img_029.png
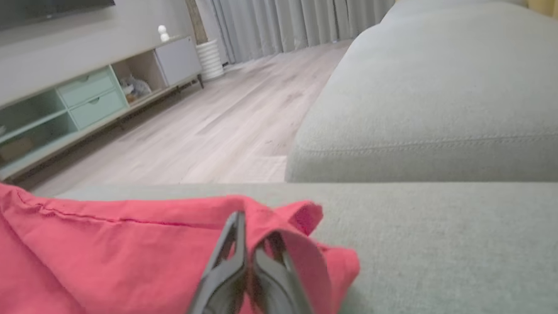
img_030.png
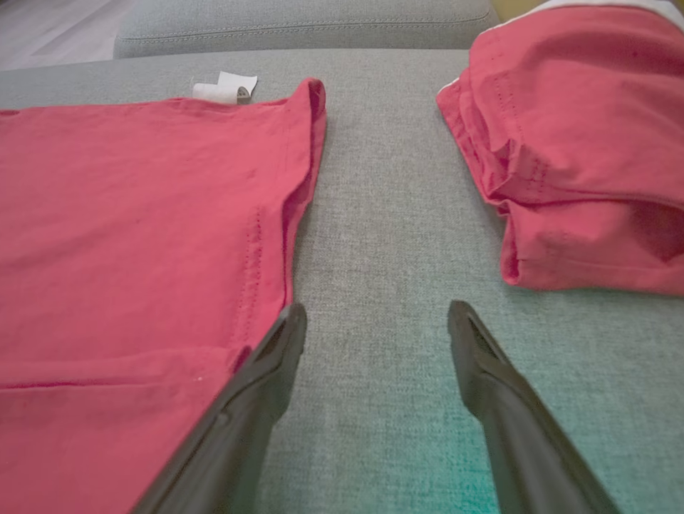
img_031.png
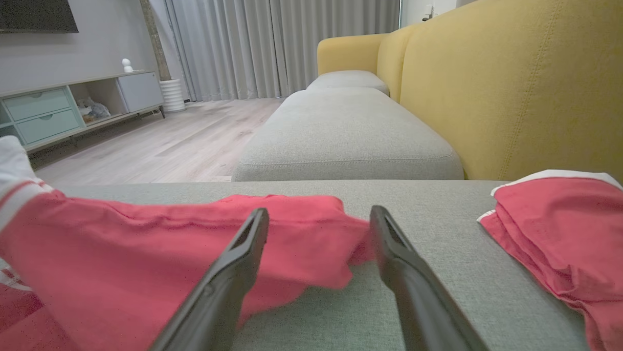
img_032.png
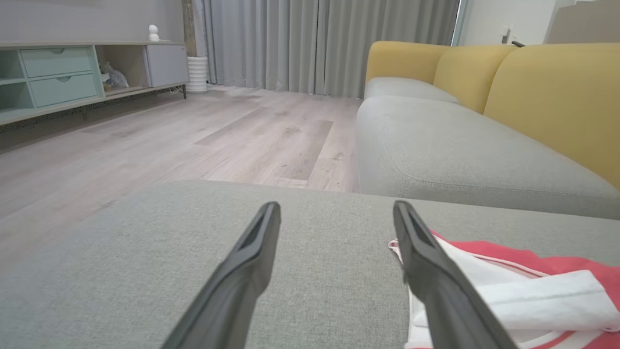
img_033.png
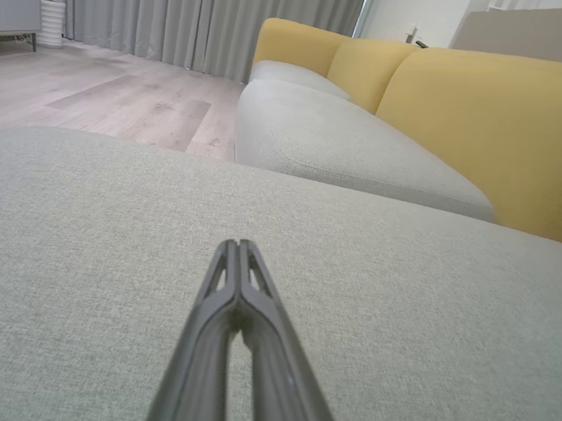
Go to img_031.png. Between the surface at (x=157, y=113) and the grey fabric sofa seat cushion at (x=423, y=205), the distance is three hundred forty-two centimetres.
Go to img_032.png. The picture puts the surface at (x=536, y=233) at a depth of thirty-two centimetres.
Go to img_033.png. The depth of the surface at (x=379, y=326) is twenty-three centimetres.
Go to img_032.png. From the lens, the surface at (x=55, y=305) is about twenty-two centimetres away.
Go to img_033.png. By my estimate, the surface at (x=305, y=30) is two hundred sixty-one centimetres from the camera.
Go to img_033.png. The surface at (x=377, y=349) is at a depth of twenty-two centimetres.
